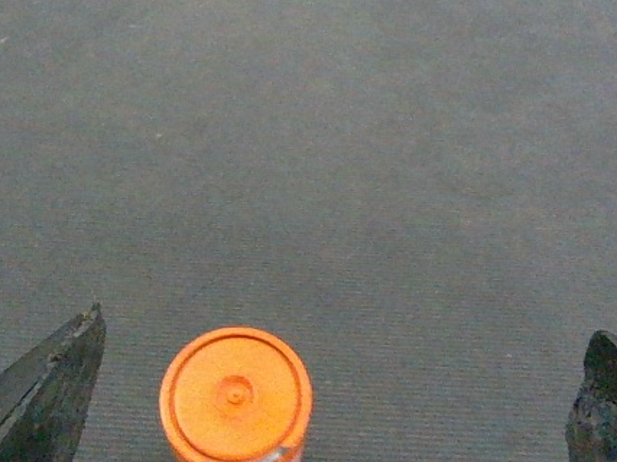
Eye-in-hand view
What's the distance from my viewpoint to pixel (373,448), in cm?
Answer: 25.3 cm
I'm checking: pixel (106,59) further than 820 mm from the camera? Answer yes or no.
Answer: No
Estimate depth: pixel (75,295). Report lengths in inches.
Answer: 11.5 in
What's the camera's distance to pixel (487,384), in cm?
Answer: 27.8 cm
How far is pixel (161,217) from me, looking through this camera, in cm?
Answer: 33.4 cm
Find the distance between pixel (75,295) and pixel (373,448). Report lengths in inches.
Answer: 6.4 in
